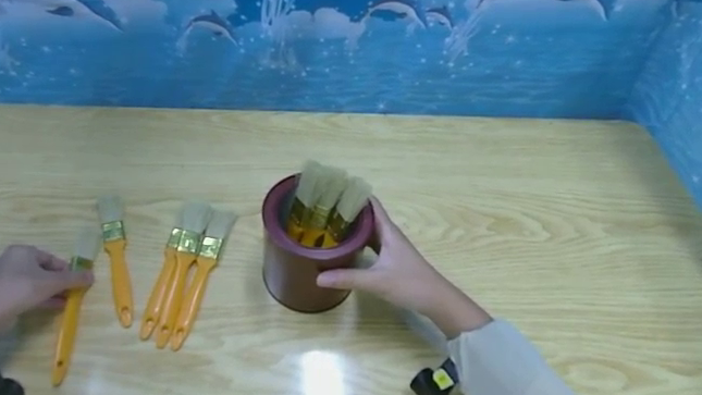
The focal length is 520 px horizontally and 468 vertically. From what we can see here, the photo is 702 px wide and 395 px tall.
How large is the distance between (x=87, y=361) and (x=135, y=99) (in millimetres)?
386

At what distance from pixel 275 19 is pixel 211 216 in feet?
0.894

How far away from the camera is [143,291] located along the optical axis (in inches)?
21.33

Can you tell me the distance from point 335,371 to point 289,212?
0.580 feet

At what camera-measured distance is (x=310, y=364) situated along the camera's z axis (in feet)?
1.742

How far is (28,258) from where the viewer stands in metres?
0.478

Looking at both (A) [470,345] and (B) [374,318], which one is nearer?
(A) [470,345]

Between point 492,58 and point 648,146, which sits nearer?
point 492,58

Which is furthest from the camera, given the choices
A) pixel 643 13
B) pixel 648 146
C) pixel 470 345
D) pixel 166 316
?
pixel 648 146

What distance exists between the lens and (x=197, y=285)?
0.558 metres

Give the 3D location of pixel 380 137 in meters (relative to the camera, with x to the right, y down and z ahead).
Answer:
(0.041, -0.093, 0.734)

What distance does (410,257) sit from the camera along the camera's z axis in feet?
1.608

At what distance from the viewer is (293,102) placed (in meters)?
0.714

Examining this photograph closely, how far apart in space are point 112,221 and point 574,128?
63.9 centimetres

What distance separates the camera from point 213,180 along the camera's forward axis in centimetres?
64.7

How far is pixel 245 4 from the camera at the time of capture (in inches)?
22.73

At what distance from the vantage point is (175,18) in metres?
0.589

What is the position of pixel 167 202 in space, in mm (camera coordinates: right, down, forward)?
(-222, 8, 611)

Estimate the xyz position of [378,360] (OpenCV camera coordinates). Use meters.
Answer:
(0.025, 0.175, 0.542)

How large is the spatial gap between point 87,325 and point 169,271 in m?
0.098

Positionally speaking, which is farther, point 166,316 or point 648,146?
point 648,146

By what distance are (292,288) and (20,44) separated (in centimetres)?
47.7

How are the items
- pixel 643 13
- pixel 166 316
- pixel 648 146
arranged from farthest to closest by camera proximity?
pixel 648 146, pixel 643 13, pixel 166 316
